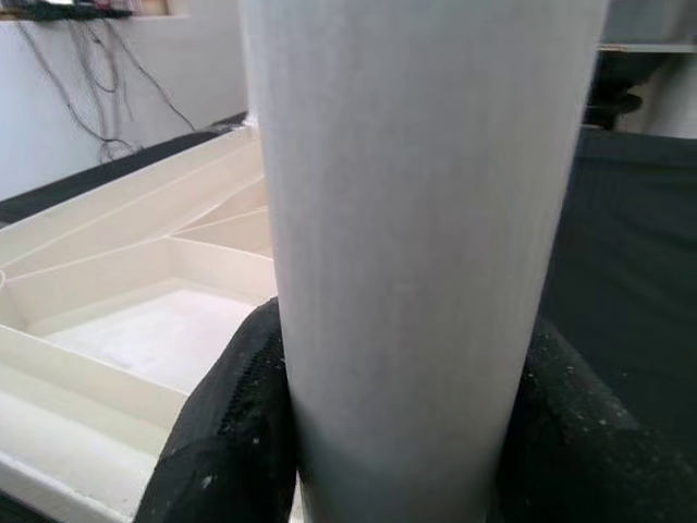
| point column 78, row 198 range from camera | 30.7 centimetres. |
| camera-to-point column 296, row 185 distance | 5.3 centimetres. |
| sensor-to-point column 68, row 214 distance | 29.5 centimetres. |
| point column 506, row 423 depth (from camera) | 6.5 centimetres. |
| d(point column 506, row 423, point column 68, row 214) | 31.8 centimetres. |
